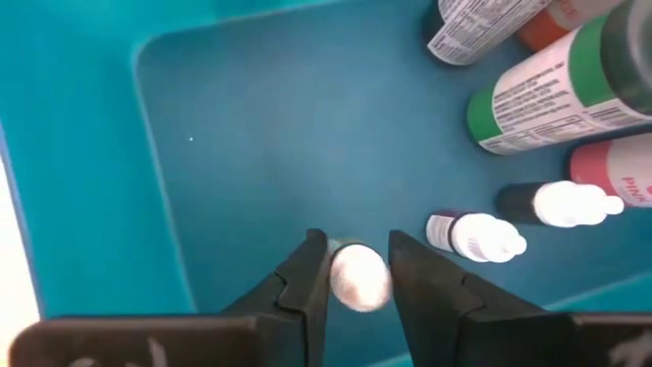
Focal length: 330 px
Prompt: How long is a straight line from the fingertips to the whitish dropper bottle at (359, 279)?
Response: 2.1 centimetres.

